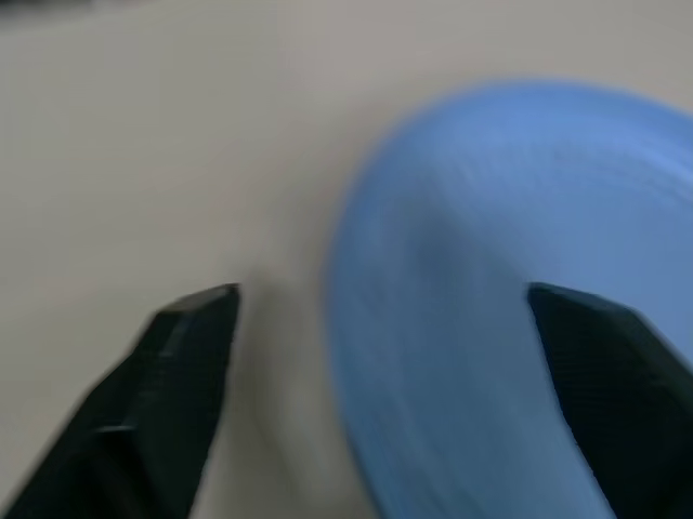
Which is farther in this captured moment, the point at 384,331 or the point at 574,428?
the point at 384,331

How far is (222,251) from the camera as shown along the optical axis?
11.7 centimetres

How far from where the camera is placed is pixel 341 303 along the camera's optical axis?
11.6 cm

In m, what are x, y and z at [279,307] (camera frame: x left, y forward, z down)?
(0.018, 0.113, 0.013)

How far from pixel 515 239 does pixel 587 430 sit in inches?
2.77

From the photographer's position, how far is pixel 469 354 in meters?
0.115

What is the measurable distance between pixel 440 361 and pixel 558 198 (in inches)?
3.06

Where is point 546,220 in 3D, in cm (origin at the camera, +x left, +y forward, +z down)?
(-6.7, 14.3, -1.4)

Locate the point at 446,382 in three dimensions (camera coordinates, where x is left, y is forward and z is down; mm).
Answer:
(-26, 110, 32)

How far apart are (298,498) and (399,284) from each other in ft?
0.196

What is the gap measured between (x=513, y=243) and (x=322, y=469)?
89 millimetres

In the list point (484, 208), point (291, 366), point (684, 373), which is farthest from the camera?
point (484, 208)

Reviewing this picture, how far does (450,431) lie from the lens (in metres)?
0.103

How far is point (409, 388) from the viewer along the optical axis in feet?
0.353

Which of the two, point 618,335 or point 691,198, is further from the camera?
point 691,198

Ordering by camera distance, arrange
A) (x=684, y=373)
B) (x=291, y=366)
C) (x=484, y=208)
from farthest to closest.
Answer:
(x=484, y=208)
(x=291, y=366)
(x=684, y=373)

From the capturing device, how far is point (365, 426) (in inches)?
4.00

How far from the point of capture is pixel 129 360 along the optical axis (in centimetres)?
6.7

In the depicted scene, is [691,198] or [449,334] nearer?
[449,334]

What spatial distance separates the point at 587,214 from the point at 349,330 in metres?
0.097

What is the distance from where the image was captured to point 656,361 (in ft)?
0.218

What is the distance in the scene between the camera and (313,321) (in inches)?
4.44
